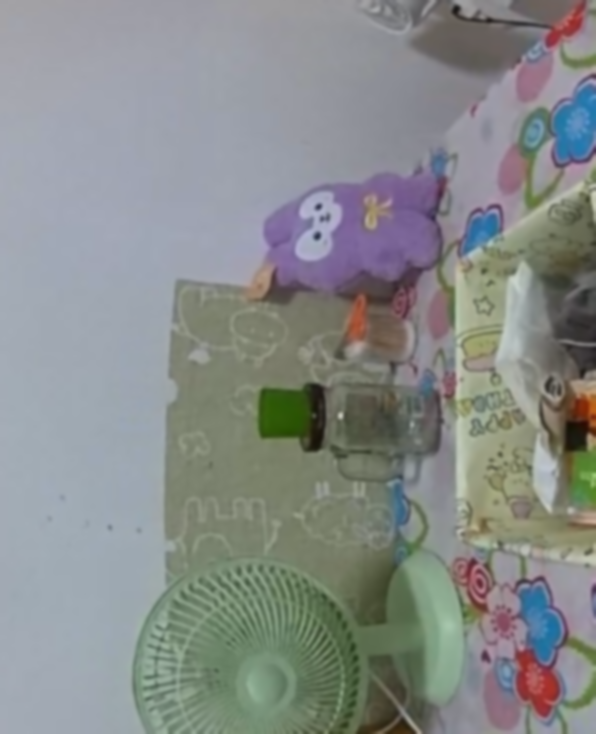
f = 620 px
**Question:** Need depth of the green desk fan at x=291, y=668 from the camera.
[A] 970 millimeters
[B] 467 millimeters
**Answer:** B

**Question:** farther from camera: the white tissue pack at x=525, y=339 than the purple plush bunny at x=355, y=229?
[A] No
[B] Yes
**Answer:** A

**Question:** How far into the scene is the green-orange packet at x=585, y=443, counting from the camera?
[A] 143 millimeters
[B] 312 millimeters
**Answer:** B

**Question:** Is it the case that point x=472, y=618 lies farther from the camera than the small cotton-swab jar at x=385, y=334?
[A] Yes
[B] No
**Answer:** B

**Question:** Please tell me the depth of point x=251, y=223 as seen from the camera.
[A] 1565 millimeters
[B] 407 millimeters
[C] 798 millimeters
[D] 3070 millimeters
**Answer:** C

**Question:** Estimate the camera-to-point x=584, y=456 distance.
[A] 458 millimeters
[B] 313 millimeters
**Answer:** B

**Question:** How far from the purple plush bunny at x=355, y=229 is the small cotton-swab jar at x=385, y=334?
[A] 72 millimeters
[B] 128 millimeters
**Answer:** B

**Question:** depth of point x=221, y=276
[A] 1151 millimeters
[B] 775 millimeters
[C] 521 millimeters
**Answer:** B

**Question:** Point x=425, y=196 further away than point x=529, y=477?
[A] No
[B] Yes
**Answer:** B

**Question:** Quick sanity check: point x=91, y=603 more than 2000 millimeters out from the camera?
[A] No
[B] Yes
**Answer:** A

